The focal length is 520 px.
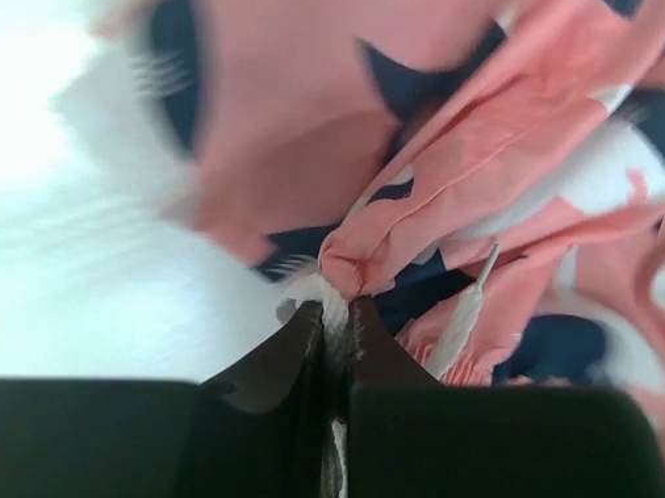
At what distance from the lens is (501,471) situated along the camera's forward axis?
3.1 centimetres

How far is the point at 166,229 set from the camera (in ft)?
0.580

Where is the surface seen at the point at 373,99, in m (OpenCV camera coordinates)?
(0.013, -0.048, 0.163)

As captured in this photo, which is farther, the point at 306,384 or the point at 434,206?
the point at 434,206

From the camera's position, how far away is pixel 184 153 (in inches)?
6.53

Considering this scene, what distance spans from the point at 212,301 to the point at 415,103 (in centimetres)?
10.1

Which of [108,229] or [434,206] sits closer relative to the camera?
[434,206]

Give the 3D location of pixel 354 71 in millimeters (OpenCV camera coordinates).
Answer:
(7, -55, 158)

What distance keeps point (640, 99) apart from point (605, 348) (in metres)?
0.102

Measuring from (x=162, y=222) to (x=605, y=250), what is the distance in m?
0.162

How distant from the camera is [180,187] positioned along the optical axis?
0.562ft

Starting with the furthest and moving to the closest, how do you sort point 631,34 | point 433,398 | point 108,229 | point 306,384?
1. point 108,229
2. point 631,34
3. point 306,384
4. point 433,398

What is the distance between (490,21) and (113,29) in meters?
0.110

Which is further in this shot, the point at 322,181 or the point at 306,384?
the point at 322,181

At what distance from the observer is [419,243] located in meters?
0.147

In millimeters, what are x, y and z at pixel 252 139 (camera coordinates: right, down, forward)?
(-25, -35, 166)

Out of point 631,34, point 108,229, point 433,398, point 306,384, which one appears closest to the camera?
point 433,398

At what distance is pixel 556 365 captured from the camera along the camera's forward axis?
19.7 centimetres

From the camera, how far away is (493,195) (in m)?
0.146

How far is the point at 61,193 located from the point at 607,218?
0.573 ft

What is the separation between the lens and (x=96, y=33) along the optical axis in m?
0.147

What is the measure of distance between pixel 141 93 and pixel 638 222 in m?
0.163

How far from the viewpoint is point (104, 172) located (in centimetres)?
16.4
